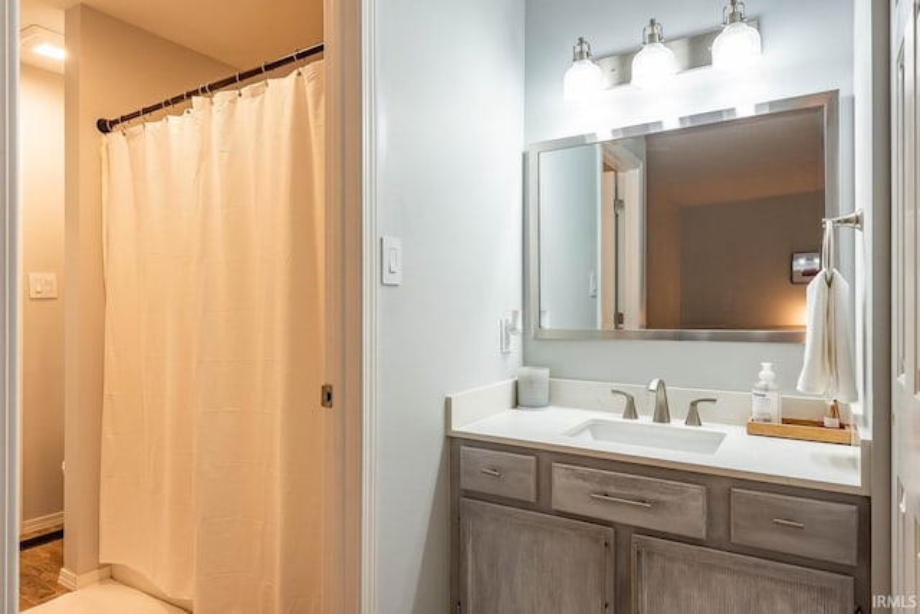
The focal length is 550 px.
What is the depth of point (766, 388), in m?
1.72
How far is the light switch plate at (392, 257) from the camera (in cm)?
150.3
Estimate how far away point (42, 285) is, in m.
2.89
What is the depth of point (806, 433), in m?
1.63
